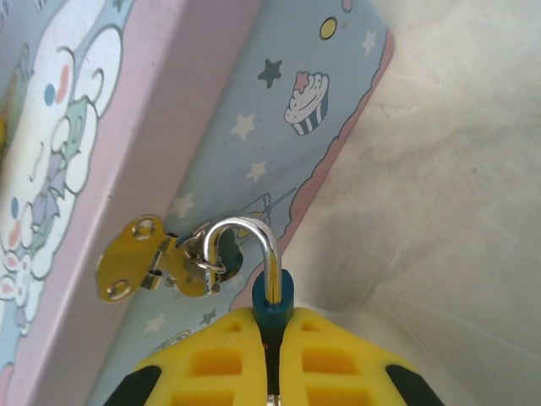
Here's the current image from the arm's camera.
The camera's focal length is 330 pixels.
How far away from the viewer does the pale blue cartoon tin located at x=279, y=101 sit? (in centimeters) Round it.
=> Roughly 8cm.
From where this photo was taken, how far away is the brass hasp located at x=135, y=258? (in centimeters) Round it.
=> The camera is 7cm from the brass hasp located at x=135, y=258.
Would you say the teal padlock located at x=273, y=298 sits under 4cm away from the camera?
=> No.
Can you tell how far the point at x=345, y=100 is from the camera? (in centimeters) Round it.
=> Its depth is about 10cm.
